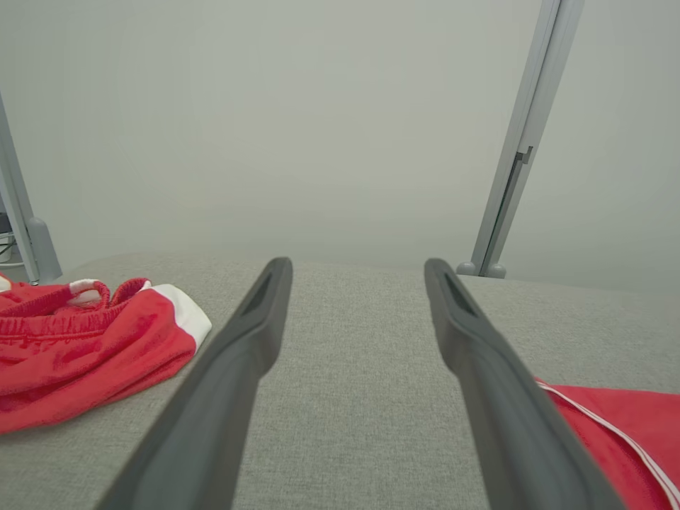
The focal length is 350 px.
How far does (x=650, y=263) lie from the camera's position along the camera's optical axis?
70.8 cm

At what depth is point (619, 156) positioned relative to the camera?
0.611 metres

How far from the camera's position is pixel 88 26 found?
1.962 feet

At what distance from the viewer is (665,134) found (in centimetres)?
58.3

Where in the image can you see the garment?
(37, 347)

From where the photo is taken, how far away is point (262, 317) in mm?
81

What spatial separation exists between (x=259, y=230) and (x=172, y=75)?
327mm

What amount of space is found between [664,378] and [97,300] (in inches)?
20.96

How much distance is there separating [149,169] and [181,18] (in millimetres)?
287

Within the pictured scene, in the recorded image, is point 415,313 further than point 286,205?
No

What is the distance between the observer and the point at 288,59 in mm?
596

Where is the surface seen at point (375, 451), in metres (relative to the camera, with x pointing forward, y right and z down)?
(0.230, 0.023, 0.131)

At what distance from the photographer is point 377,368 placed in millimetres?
293

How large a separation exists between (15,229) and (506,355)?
1.083 meters

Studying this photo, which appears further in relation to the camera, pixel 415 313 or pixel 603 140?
pixel 603 140

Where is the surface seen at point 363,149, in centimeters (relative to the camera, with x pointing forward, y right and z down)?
(65.5, 4.4, -20.3)

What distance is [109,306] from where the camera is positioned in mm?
310

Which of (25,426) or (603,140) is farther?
(603,140)
